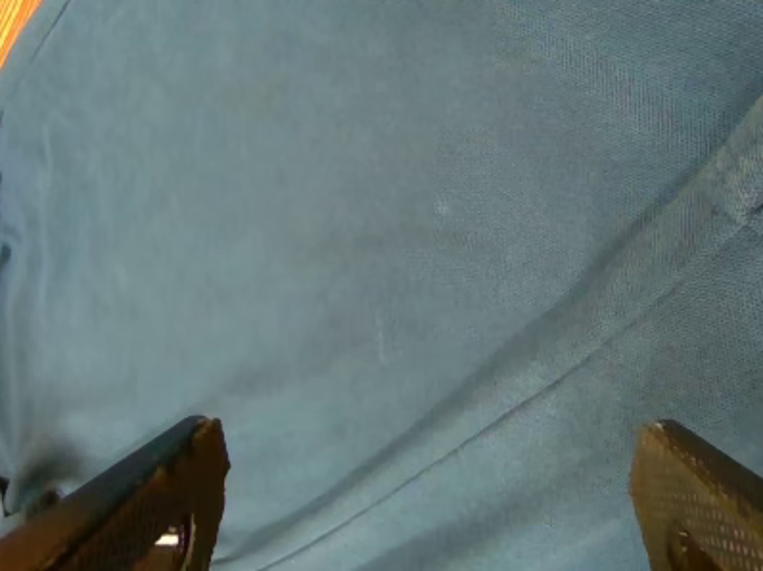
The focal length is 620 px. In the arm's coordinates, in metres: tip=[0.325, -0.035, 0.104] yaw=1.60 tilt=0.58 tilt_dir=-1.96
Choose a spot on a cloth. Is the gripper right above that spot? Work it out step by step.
Cloth: pixel (426, 188)
Where the gripper would land: (620, 275)
Error right in the picture ≈ -0.070 m
Error up in the picture ≈ 0.020 m
Picture right, in the arm's axes = (cos(yaw), sin(yaw)) = (cos(1.60), sin(1.60)) = (-0.029, 1.000)
Picture up, in the arm's axes = (-sin(yaw), cos(yaw)) = (-1.000, -0.029)
Move = error right × picture right + error up × picture up = -0.070 × (-0.029, 1.000) + 0.020 × (-1.000, -0.029) = (-0.018, -0.071) m
Goal = tip + move = (0.325, -0.035) + (-0.018, -0.071) = (0.307, -0.106) m
Distance to move = √((-0.018)² + (-0.071)²) = 0.073 m
Lined up (within 0.02 m)? 0.073 ≥ 0.02, so no
